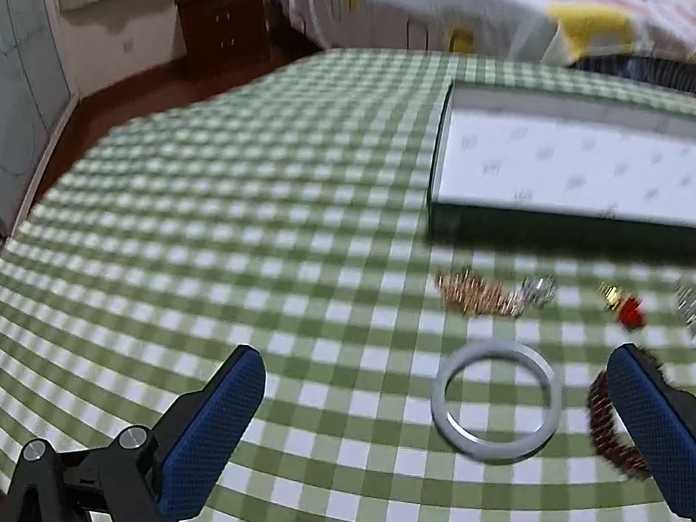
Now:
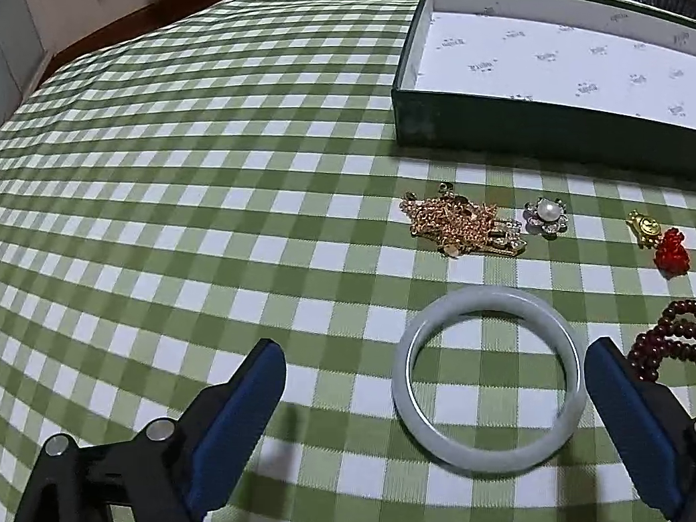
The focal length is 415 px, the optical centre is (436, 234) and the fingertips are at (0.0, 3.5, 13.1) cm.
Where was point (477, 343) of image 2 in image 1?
[487, 377]
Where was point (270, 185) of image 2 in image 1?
[334, 262]
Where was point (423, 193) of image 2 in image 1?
[449, 272]
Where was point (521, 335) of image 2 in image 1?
[517, 372]
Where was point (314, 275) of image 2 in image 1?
[374, 331]
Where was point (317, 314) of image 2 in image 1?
[377, 357]
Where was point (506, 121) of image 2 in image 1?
[512, 220]
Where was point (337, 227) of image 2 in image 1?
[389, 296]
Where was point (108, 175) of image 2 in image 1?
[189, 243]
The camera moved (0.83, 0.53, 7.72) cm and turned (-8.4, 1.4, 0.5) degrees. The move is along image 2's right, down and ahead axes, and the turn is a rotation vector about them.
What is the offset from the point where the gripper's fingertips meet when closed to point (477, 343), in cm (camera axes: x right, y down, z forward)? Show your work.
Same point in image 1: (487, 377)
Lens distortion: too large to triangulate
Depth ≈ 15.1 cm
Right of the camera = (x − centre x) × depth ÷ focal length = (477 − 436) × 15.1 ÷ 415 = 1.5 cm
Down from the camera = (y − centre y) × depth ÷ focal length = (343 − 234) × 15.1 ÷ 415 = 4.0 cm
From the fingertips = (right, down, depth) − fingertips = (1.5, 4.0, 15.1) − (0.0, 3.5, 13.1) = (1.5, 0.5, 2.0) cm
Between the fingers? no
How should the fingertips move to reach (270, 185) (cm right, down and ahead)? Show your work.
Same point in image 1: (334, 262)
Lens distortion: too large to triangulate
Depth ≈ 19.9 cm
Right of the camera ≈ -8.5 cm
Down from the camera ≈ -2.5 cm
From the fingertips = (right, down, depth) − fingertips = (-8.5, -2.5, 19.9) − (0.0, 3.5, 13.1) = (-8.5, -6.0, 6.8) cm
Between the fingers? no
